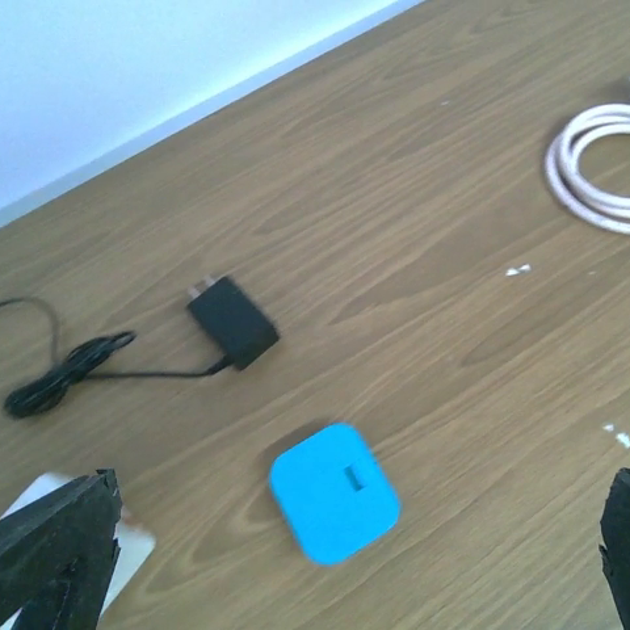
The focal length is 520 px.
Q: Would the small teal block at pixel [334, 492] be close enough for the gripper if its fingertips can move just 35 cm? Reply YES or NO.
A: YES.
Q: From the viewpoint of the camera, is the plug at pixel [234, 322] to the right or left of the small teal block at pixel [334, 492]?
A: Left.
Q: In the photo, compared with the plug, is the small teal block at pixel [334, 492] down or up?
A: Down.
